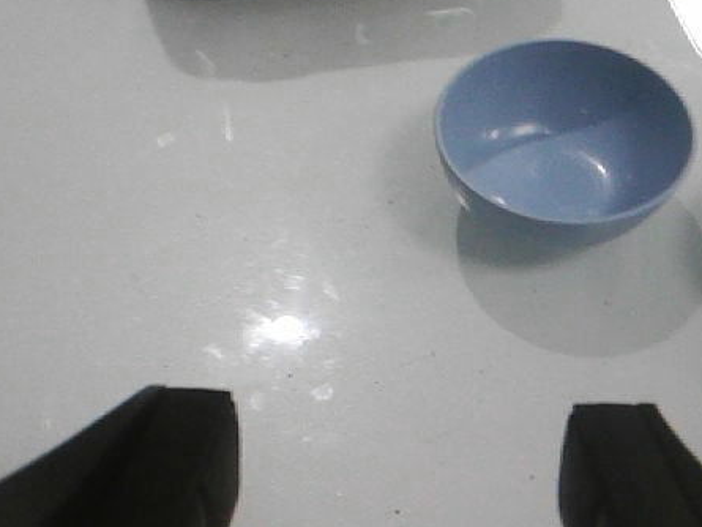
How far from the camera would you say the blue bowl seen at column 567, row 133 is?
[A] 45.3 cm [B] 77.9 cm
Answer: A
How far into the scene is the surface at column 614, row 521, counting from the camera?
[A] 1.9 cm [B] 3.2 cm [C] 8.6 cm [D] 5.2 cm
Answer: C
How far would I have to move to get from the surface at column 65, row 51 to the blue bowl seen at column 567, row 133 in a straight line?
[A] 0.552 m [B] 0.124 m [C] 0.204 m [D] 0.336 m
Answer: D
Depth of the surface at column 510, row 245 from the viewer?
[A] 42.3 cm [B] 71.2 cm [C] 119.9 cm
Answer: A
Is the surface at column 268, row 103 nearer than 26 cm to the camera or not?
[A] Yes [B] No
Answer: B
